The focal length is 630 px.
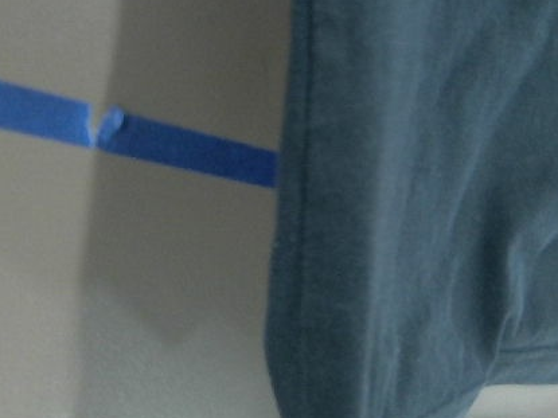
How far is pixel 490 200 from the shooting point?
0.204 meters

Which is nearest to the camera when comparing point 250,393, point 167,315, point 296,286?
point 296,286

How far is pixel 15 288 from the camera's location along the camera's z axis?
0.149 metres

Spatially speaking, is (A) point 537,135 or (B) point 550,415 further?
(B) point 550,415

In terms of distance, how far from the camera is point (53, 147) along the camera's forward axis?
0.466 ft

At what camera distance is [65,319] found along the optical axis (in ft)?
0.515

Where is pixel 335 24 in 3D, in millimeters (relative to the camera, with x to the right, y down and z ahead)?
(13, -43, 148)

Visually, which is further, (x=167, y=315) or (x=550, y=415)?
(x=550, y=415)

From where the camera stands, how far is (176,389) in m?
0.179

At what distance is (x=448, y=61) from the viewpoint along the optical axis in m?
0.180

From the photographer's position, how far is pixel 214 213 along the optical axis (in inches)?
6.51

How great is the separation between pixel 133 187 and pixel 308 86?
49 millimetres

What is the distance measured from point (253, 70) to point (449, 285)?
97 millimetres

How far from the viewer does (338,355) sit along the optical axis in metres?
0.145

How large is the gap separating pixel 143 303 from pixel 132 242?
0.018 metres

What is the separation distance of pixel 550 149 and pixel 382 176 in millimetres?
87

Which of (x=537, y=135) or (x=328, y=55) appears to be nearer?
(x=328, y=55)

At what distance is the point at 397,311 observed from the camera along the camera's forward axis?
0.190 m

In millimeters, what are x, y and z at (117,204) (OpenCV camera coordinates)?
(-39, -1, 153)

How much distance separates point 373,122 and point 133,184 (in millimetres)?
60

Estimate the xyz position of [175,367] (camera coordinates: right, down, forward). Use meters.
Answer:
(-0.029, 0.045, 0.176)

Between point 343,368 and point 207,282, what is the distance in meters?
0.047

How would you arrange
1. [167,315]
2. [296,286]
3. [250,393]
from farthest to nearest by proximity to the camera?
[250,393] > [167,315] > [296,286]
